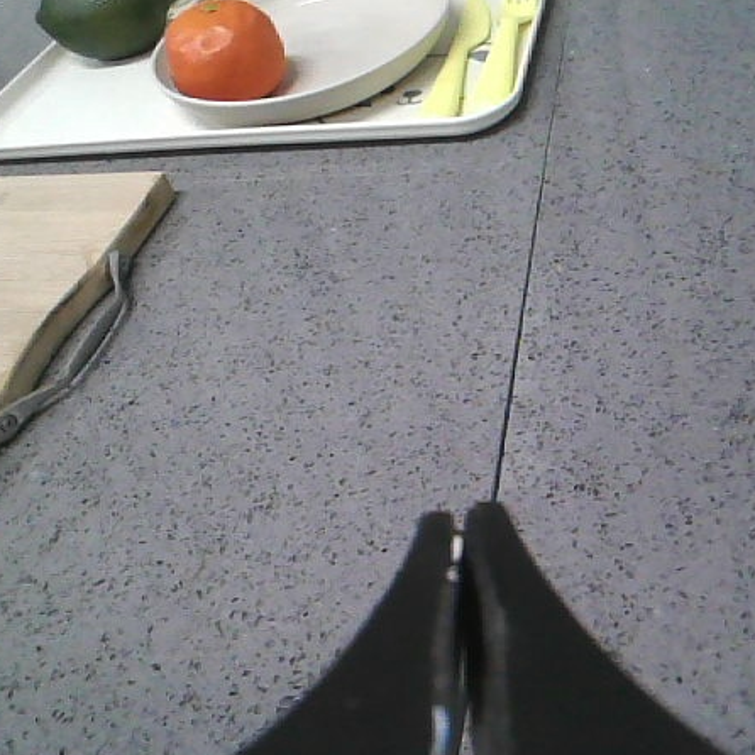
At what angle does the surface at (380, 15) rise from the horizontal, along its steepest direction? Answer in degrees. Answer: 3
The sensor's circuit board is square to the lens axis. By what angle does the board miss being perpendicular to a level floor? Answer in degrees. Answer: 45
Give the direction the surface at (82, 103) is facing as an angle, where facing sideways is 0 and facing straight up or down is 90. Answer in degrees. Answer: 90
